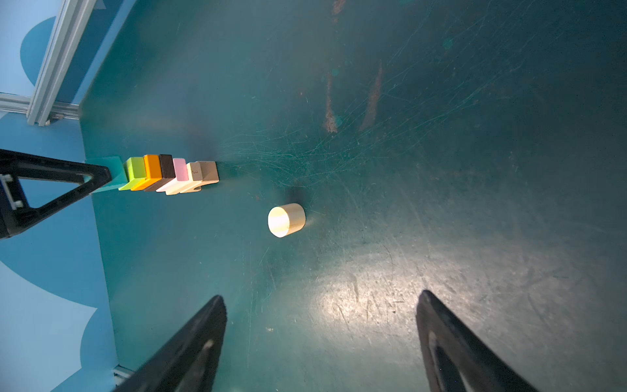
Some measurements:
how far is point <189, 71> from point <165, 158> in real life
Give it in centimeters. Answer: 16 cm
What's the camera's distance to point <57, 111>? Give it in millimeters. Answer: Roughly 623 mm.
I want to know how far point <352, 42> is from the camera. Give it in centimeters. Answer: 21 cm.
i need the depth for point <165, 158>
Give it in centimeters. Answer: That's 27 cm.
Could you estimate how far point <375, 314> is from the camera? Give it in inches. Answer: About 8 in.
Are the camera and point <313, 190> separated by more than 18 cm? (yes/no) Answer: Yes
